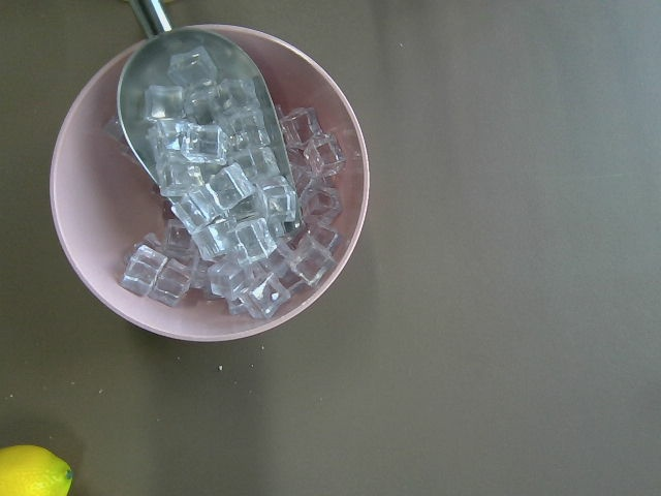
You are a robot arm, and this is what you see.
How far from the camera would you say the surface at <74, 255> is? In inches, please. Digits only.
11.7

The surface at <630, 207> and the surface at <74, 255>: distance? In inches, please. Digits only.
16.3

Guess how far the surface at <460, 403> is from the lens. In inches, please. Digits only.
14.9

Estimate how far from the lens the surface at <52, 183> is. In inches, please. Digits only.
11.7

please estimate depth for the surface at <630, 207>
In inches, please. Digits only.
15.2

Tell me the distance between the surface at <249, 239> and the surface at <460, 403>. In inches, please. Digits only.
8.4

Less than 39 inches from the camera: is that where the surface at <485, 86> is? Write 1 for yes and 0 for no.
1

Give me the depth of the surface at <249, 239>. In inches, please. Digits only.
11.9

